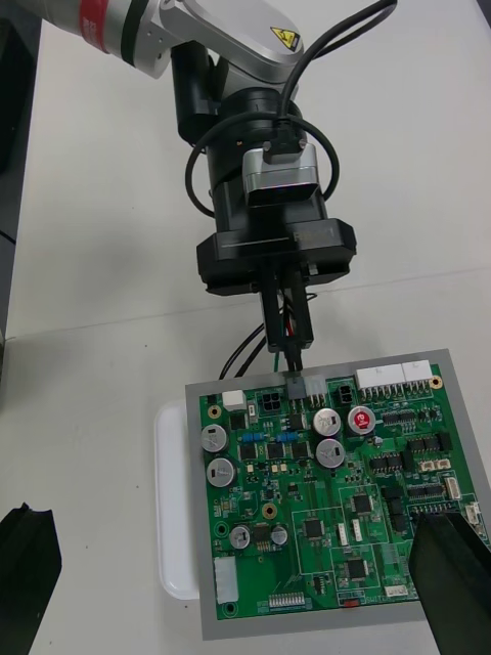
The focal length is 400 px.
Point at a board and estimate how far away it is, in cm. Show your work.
Location: (276, 519)
Edges: (206, 503), (470, 479)
Apparent span = sqrt((470 - 206)^2 + (503 - 479)^2) = 265 px
Physical span: about 17.0 cm
Distance = focal length * physical span / apparent span = 400 * 17.0 / 265 = 25.7 cm
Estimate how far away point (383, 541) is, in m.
0.247
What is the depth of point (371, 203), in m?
0.502
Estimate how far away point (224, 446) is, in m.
0.271
